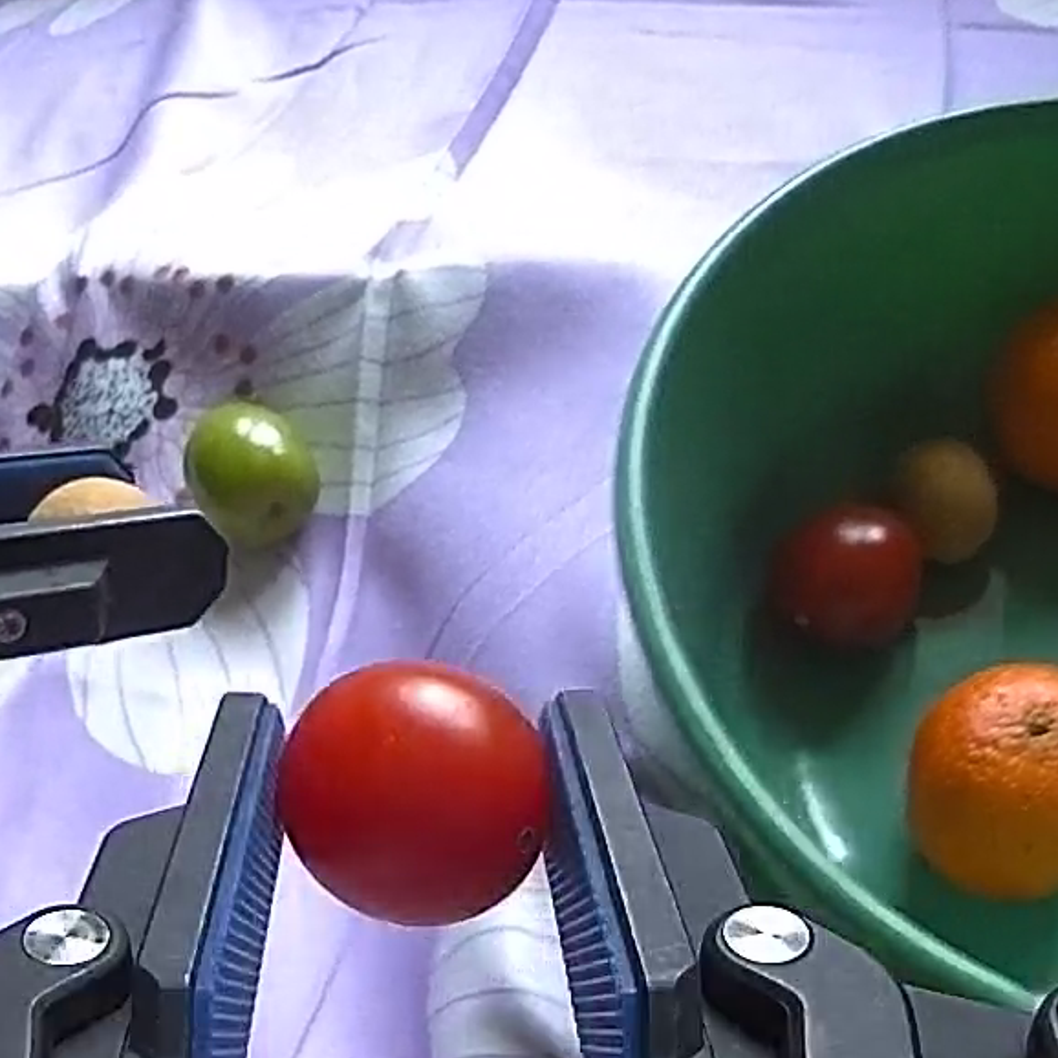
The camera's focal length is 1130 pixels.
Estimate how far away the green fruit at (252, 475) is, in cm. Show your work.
Real size ≈ 3.7 cm
Edges: (198, 421), (301, 524)
Size in the image = sqrt((301 - 198)^2 + (524 - 421)^2) = 146 px
Distance = focal length * real size / size in the image = 1130 * 3.7 / 146 = 28.6 cm
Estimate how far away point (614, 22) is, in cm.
42.4
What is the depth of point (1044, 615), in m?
0.207
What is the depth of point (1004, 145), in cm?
21.4
